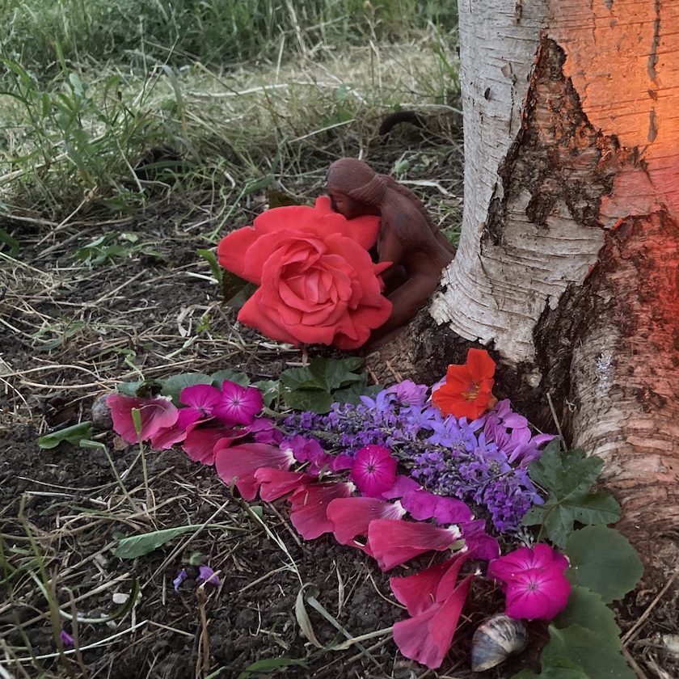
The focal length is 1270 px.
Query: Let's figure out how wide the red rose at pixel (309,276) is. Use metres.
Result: ~0.093 metres
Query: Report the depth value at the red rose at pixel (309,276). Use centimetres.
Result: ~67.0 centimetres
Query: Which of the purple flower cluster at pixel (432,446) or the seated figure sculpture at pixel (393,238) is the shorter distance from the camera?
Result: The purple flower cluster
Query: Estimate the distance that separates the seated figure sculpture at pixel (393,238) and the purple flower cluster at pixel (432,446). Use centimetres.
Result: ~14.7 centimetres
